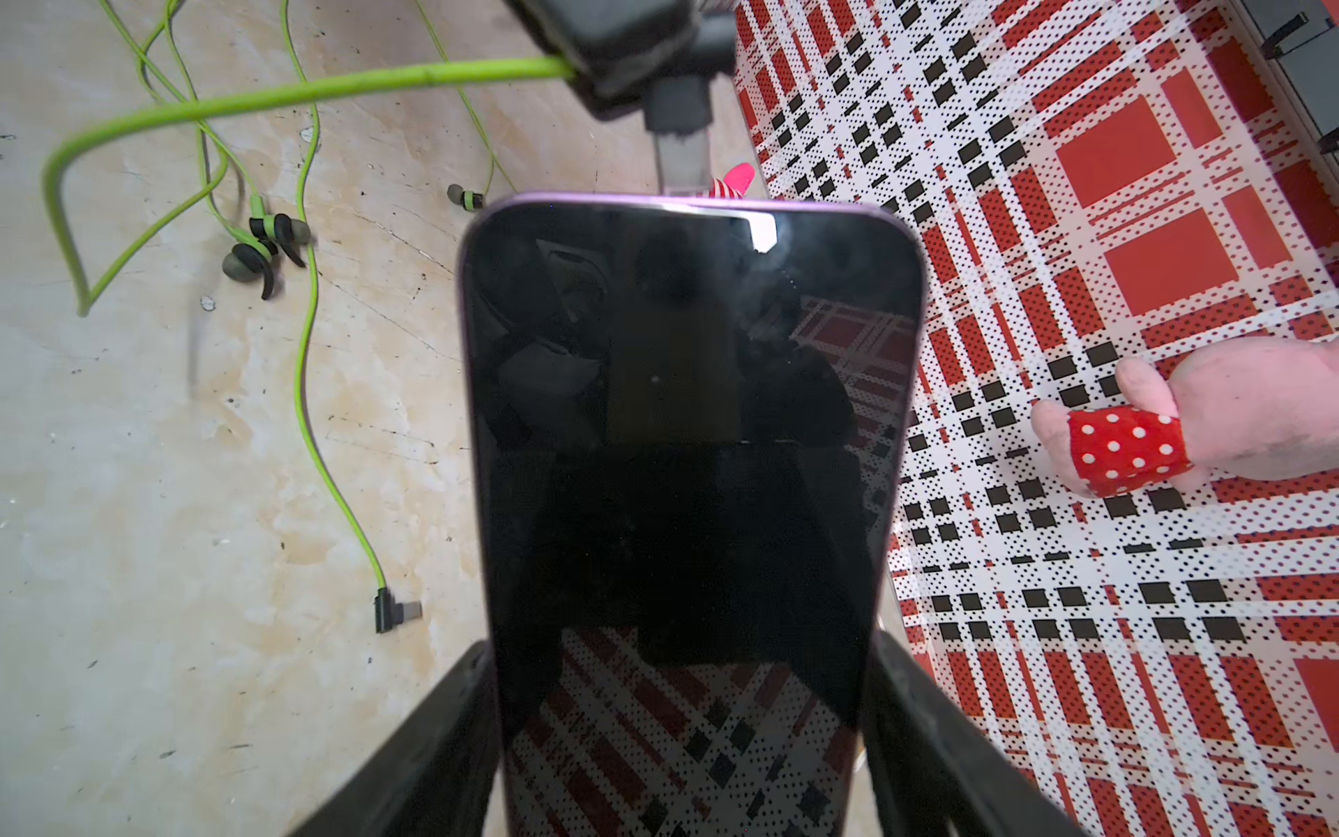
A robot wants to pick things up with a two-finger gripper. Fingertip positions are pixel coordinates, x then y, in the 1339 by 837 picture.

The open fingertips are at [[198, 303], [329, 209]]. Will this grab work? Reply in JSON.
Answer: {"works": true}

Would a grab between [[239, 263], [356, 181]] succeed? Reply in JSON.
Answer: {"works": false, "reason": "finger_hits_object"}

